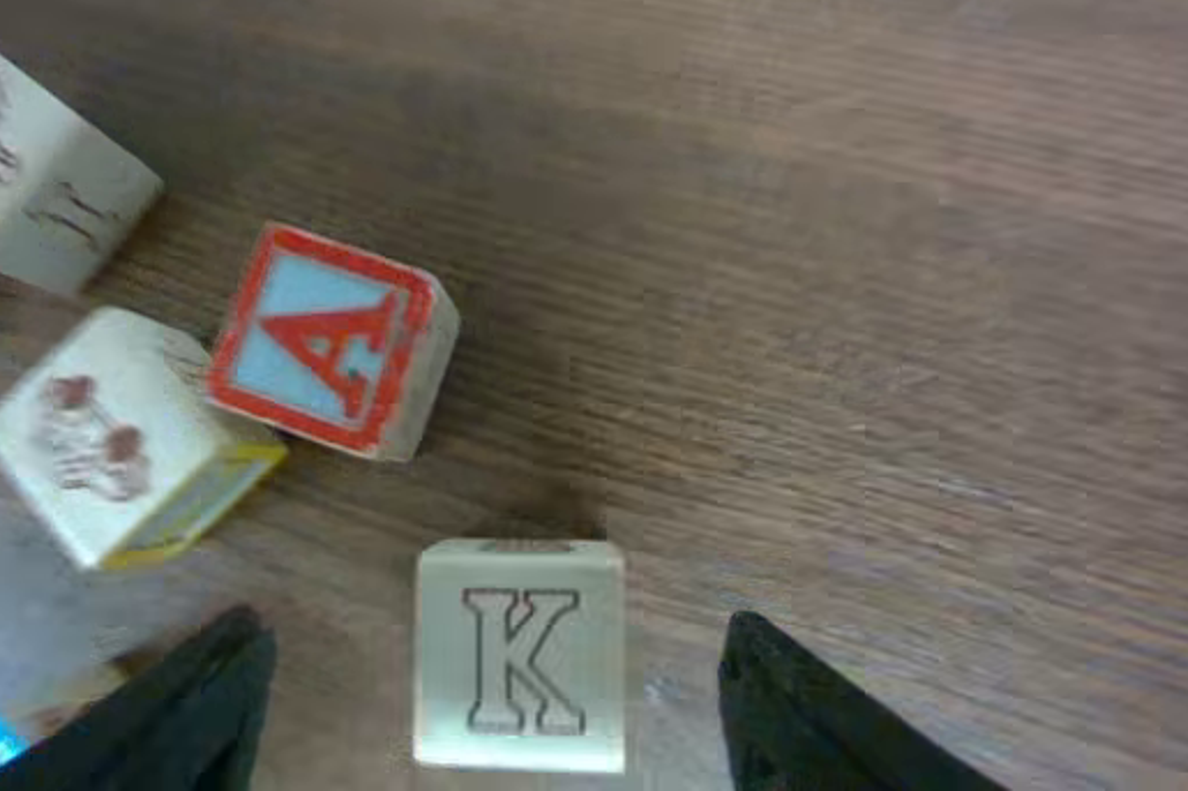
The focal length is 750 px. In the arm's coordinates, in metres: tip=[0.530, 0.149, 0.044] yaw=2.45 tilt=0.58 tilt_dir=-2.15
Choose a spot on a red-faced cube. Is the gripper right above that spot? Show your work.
Red-faced cube: pixel (335, 349)
Spot straight below the gripper: (496, 624)
Gap right in the image ≈ -0.027 m
Gap up in the image ≈ 0.042 m
Image right, in the arm's axes = (cos(yaw), sin(yaw)) = (cos(2.45), sin(2.45)) = (-0.770, 0.638)
Image up, in the arm's axes = (-sin(yaw), cos(yaw)) = (-0.638, -0.770)
Move = gap right × image right + gap up × image up = -0.027 × (-0.770, 0.638) + 0.042 × (-0.638, -0.770) = (-0.006, -0.050) m
New position = tip + move = (0.530, 0.149) + (-0.006, -0.050) = (0.524, 0.099) m
Length of the move = √((-0.006)² + (-0.050)²) = 0.050 m
Lined up (within 0.02 m)? 0.050 ≥ 0.02, so no
